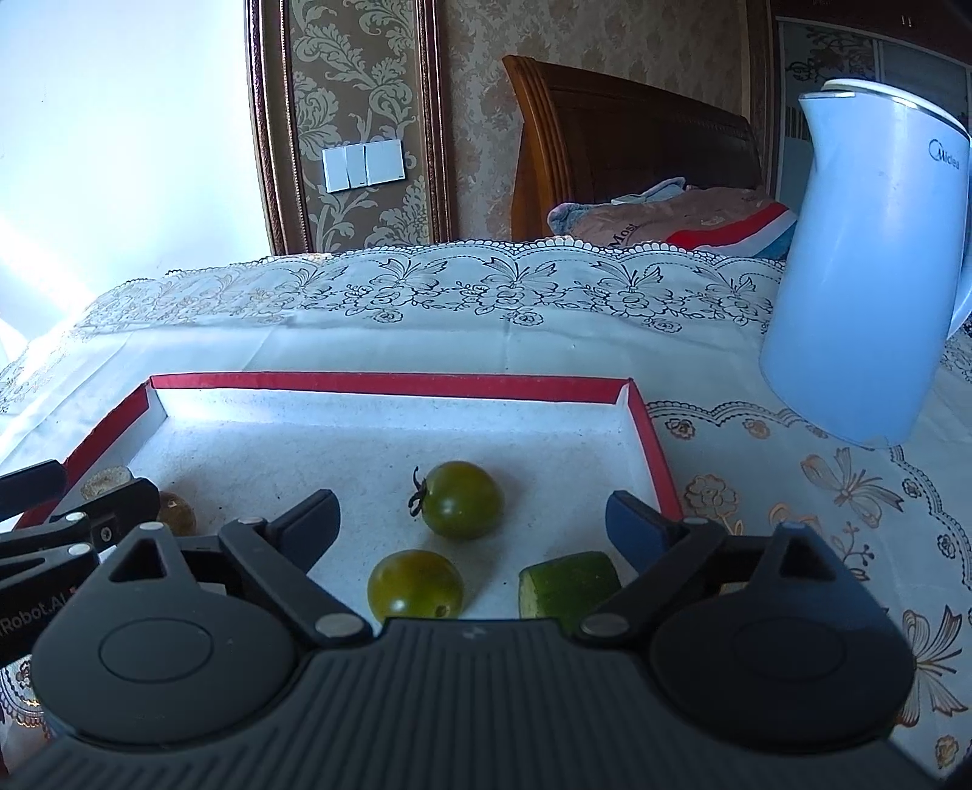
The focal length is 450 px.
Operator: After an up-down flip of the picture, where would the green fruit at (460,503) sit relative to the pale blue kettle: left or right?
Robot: left
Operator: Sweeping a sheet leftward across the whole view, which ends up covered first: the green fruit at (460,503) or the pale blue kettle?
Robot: the pale blue kettle
